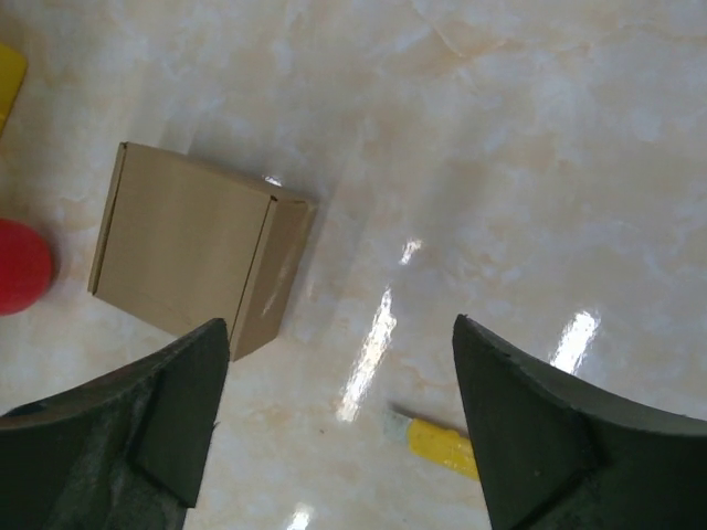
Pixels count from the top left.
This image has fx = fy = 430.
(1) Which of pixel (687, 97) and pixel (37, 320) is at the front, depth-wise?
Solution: pixel (687, 97)
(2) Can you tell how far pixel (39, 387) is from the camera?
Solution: 376 millimeters
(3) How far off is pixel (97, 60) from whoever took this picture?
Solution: 337 millimeters
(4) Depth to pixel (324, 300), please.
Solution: 299 millimeters
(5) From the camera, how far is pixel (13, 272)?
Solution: 322 millimeters
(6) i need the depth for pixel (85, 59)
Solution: 340 millimeters
